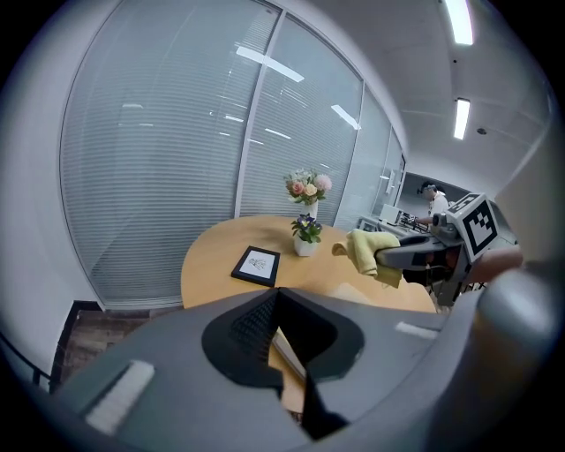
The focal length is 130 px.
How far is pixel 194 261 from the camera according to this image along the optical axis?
32.2 centimetres

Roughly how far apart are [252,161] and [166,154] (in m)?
0.46

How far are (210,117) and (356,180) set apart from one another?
60.18 inches

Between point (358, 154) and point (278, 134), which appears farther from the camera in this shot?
point (358, 154)

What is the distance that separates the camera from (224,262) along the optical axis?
35.2 cm

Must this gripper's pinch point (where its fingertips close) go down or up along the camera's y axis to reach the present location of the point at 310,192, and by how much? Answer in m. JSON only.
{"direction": "up", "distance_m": 0.159}

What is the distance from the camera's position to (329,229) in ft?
2.82

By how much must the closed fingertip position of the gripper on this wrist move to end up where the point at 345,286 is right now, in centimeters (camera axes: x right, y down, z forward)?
(15.0, 9.4, 17.3)

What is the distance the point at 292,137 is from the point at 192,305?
99.4 cm

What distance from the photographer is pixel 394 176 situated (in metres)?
2.25

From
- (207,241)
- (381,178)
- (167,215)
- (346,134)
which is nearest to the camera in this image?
(207,241)

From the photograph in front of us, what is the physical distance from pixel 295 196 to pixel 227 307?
1.411ft

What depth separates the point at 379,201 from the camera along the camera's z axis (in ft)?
6.82

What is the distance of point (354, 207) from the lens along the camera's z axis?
158.4 centimetres

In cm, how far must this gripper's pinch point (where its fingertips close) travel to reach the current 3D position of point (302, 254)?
37.1

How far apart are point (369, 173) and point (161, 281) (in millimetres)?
2409

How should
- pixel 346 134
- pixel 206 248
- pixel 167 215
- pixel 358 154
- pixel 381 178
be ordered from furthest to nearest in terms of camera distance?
1. pixel 381 178
2. pixel 358 154
3. pixel 346 134
4. pixel 167 215
5. pixel 206 248

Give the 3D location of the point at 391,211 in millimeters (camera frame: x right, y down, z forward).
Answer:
(1695, -205, 1668)

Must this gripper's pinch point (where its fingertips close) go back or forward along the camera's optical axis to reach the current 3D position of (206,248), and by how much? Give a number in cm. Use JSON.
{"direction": "forward", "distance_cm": 28.3}

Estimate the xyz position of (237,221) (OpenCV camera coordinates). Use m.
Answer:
(-0.220, -0.020, 0.682)

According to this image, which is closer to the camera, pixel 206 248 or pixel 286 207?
pixel 206 248

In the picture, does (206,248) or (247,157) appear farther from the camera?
(247,157)

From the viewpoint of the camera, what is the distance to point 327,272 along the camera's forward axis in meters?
0.41

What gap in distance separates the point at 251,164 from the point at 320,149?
60.6cm

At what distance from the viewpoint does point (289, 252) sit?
0.48 meters

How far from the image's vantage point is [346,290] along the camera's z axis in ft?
0.88

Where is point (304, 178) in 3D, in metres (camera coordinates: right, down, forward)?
(0.085, -0.161, 0.444)
